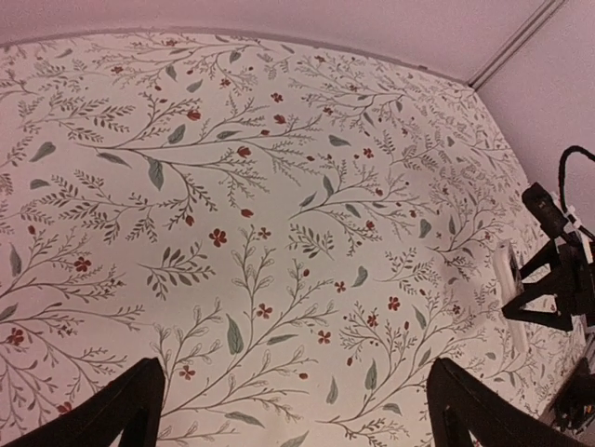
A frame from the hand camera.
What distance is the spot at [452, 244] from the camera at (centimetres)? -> It's roughly 40.4 centimetres from the lens.
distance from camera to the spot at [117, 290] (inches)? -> Approximately 9.2 inches.
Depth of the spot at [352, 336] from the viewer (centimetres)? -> The camera is 29.3 centimetres from the spot at [352, 336].
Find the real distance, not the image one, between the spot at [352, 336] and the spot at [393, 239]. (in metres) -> Around 0.130 metres.
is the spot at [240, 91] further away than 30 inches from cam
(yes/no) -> no
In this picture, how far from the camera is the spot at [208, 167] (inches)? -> Roughly 12.4 inches from the viewpoint.
